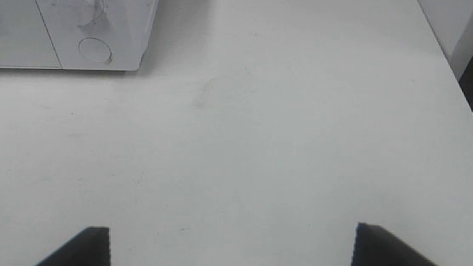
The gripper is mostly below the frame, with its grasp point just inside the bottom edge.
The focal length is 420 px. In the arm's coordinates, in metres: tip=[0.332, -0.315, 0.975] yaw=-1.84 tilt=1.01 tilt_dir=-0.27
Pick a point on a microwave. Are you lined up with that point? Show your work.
Microwave: pixel (33, 13)
Spot straight below the gripper: below the image
Gap right in the image ≈ -0.204 m
Gap up in the image ≈ 0.345 m
Image right, in the arm's axes = (cos(yaw), sin(yaw)) = (cos(-1.84), sin(-1.84)) = (-0.266, -0.964)
Image up, in the arm's axes = (-sin(yaw), cos(yaw)) = (0.964, -0.266)
Move = gap right × image right + gap up × image up = -0.204 × (-0.266, -0.964) + 0.345 × (0.964, -0.266) = (0.387, 0.105) m
Goal = tip + move = (0.332, -0.315) + (0.387, 0.105) = (0.719, -0.210) m
Distance to move = √(0.387² + 0.105²) = 0.401 m
Lined up (within 0.02 m)? 0.401 ≥ 0.02, so no
